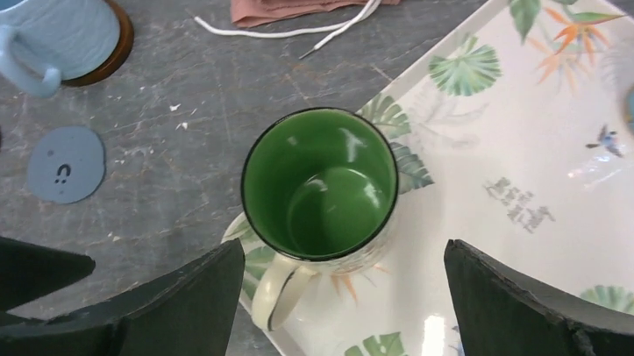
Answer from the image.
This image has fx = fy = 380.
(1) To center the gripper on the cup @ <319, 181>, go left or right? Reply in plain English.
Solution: In the photo, the cup @ <319, 181> is found to the left of the gripper.
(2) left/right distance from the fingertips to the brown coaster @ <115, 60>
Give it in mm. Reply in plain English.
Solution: Taken left-right from the claw, the brown coaster @ <115, 60> is located 245 mm left.
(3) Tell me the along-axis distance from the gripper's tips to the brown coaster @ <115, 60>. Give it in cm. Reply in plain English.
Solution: The approach depth from the fingertips to the brown coaster @ <115, 60> is about 28.9 cm.
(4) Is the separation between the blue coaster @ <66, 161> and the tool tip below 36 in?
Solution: yes
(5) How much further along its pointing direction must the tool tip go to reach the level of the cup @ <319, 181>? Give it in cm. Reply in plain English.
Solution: The cup @ <319, 181> lies ahead of the gripper tips, along the gripper axis, by 15.3 cm.
